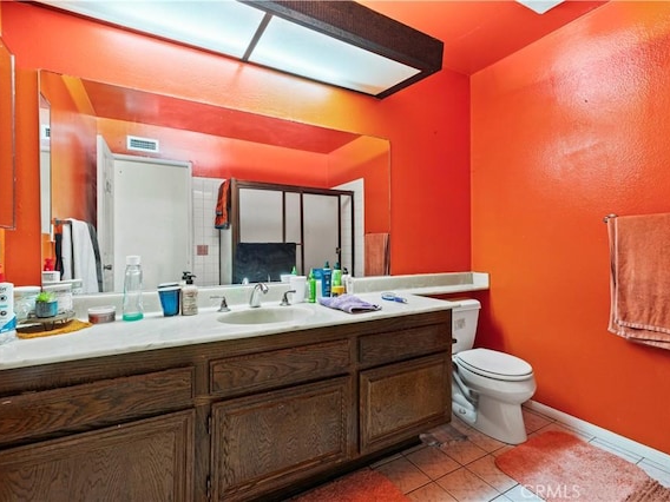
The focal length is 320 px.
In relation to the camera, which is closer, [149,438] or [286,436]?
[149,438]

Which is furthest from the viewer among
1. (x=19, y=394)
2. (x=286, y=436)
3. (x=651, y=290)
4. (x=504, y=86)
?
(x=504, y=86)

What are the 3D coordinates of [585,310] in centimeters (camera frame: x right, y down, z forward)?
(146, 35, 186)

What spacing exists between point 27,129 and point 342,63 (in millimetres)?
1455

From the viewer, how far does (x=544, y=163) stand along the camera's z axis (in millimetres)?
2033

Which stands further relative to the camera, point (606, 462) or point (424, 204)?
point (424, 204)

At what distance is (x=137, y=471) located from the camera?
1006mm

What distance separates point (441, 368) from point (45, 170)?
2.03 metres

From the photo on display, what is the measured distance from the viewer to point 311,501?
1.35 meters

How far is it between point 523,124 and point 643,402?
1733 millimetres

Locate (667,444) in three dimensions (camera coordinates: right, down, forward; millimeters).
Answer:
(1617, 945, 1558)

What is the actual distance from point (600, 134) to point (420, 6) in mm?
1222

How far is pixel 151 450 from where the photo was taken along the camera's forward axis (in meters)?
1.02

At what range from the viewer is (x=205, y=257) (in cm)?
167

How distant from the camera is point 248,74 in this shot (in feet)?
5.64

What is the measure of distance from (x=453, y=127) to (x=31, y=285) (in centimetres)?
265

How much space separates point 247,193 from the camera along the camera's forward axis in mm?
1806

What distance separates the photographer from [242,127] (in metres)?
1.77

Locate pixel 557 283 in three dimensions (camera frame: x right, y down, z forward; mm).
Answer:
(1380, 202, 1984)

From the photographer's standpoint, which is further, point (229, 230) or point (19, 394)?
point (229, 230)

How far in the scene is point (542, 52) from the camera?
2.03 metres

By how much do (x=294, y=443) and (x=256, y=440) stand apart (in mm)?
162

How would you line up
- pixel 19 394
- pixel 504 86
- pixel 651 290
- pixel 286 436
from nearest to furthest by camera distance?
1. pixel 19 394
2. pixel 286 436
3. pixel 651 290
4. pixel 504 86
